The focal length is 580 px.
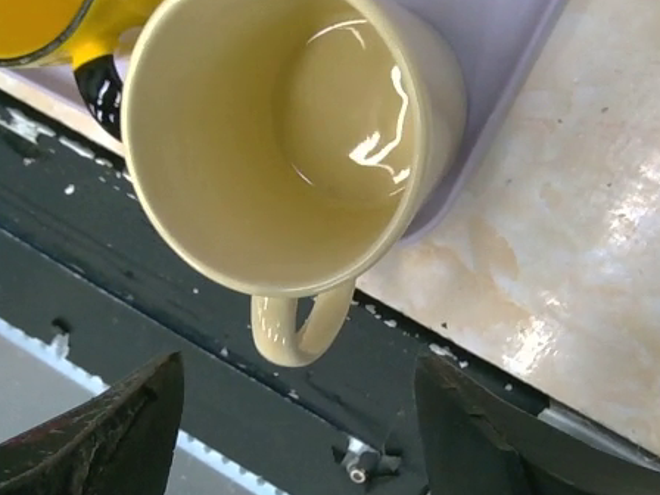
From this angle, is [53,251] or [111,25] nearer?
[111,25]

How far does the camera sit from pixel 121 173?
268 millimetres

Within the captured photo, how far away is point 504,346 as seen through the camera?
240mm

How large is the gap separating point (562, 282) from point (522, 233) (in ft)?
0.081

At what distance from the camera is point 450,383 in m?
0.114

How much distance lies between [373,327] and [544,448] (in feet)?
0.566

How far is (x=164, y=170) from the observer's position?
160 millimetres

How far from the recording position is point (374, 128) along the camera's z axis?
0.221 meters

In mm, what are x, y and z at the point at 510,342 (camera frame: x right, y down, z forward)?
(74, 39, 239)

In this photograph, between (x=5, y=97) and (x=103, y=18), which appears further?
(x=5, y=97)

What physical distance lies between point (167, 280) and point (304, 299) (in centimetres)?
7.3

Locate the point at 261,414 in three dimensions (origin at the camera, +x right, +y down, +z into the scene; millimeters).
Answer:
(-34, 82, 280)

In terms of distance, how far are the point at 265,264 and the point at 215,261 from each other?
0.014m

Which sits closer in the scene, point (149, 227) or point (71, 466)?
point (71, 466)

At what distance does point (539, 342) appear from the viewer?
0.771 ft

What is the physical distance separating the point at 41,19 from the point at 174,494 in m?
0.247

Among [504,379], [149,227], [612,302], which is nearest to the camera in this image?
[612,302]

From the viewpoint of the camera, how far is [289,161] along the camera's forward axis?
9.13 inches

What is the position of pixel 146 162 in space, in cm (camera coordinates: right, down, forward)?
(-4.9, -2.3, 15.5)

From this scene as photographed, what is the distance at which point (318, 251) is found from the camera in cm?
17.3

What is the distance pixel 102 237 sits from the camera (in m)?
0.282

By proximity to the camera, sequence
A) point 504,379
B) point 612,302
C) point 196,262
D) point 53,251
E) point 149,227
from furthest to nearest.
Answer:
point 53,251
point 149,227
point 504,379
point 612,302
point 196,262

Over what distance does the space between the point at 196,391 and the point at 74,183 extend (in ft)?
0.389
